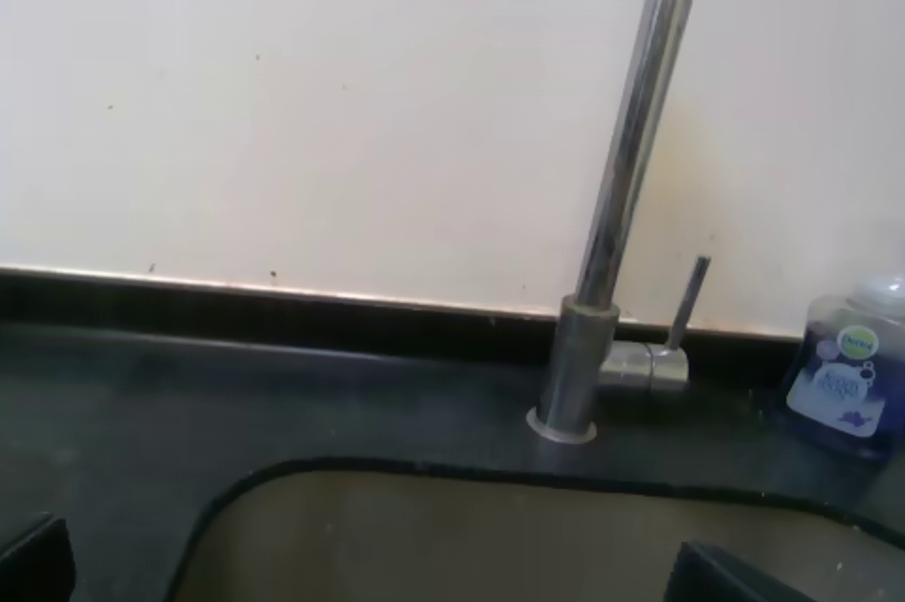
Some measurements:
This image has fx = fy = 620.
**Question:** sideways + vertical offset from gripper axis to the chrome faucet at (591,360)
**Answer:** right by 13.7 cm, then down by 11.9 cm

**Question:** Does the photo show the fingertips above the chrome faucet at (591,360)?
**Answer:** no

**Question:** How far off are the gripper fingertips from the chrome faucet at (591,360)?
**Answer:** 33.0 cm

